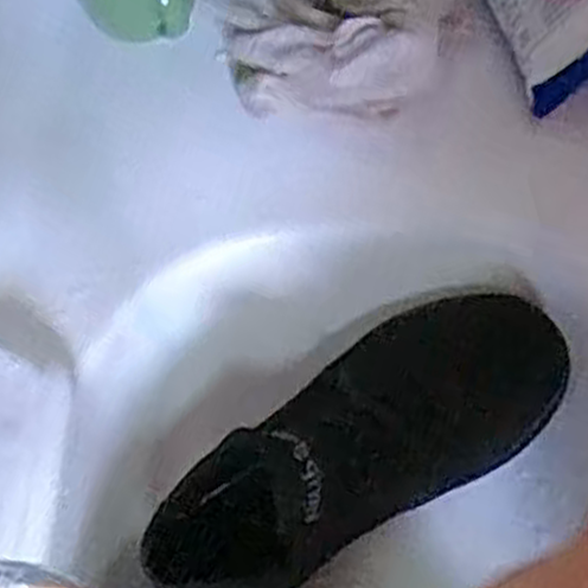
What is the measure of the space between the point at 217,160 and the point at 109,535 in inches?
8.94

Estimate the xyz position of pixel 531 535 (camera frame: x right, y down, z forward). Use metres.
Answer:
(0.127, 0.128, 0.507)

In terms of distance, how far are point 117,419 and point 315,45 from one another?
24.5cm

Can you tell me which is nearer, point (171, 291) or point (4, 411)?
point (4, 411)

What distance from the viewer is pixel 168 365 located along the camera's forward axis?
21.57 inches

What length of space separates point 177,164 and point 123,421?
0.158m

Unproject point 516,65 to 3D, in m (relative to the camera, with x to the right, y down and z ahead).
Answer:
(0.129, -0.133, 0.538)

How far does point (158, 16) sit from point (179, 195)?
0.115 metres

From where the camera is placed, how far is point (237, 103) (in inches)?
23.01

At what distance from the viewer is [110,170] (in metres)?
0.577

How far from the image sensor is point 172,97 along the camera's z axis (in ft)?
1.941

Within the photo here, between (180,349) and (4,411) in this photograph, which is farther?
(180,349)

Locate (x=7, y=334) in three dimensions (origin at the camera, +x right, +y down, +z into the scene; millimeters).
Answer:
(-153, 22, 502)

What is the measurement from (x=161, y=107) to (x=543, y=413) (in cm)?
29.6

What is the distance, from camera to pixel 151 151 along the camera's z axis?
580mm

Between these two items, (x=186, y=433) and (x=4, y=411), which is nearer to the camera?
(x=4, y=411)

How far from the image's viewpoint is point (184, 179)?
56.8cm

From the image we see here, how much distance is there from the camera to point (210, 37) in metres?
0.600

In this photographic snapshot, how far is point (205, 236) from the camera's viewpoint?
1.782ft

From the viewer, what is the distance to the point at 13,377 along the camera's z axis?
1.560 feet

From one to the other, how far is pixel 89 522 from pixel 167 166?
8.41 inches
